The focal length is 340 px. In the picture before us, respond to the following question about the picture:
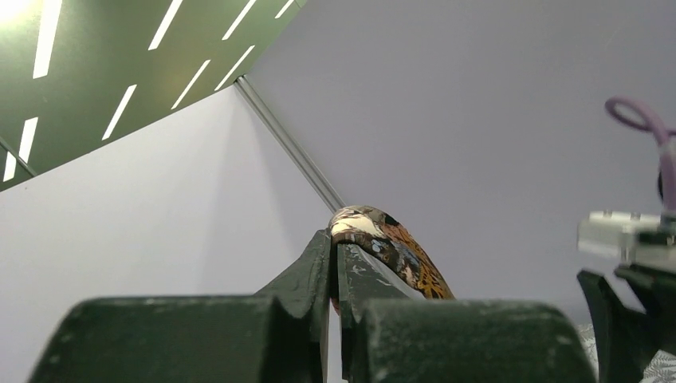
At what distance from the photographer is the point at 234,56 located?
3.705 meters

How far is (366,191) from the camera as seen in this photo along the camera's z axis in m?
0.913

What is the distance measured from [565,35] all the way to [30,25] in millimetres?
2380

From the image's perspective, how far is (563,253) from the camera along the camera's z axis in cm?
75.4

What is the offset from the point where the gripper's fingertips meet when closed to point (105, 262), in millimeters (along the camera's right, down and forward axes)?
(-382, 91, 408)

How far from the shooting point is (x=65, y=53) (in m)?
1.984

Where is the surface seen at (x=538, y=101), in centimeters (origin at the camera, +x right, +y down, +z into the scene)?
(36.9, -17.4, 63.1)

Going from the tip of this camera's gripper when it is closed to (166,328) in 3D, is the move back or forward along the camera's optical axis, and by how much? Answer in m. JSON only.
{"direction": "back", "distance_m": 0.117}

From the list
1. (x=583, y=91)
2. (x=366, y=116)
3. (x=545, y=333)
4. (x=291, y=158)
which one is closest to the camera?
(x=545, y=333)

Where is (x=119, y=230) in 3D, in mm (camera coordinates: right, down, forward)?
(-382, 62, 589)

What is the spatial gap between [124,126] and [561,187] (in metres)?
3.305

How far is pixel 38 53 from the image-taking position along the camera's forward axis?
6.051 feet

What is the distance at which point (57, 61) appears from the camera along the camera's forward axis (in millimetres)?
1975

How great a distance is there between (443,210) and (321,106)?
392 mm

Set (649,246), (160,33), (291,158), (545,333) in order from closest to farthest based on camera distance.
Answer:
(545,333)
(649,246)
(291,158)
(160,33)

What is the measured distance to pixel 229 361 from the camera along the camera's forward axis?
30 mm

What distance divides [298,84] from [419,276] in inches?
30.67

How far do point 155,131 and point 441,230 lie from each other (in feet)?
2.272

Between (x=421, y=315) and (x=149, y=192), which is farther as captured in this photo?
(x=149, y=192)

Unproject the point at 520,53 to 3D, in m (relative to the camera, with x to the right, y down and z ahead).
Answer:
(0.322, -0.253, 0.606)

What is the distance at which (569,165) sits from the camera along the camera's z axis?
0.660 metres

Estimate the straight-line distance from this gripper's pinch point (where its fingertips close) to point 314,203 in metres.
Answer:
0.788

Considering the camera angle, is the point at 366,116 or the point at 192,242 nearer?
the point at 192,242

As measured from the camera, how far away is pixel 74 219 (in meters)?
0.552

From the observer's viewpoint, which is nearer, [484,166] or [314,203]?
[484,166]

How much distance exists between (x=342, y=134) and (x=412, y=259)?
74.0 centimetres

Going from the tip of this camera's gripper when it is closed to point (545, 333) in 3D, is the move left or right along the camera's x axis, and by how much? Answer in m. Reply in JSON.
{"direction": "right", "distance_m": 0.021}
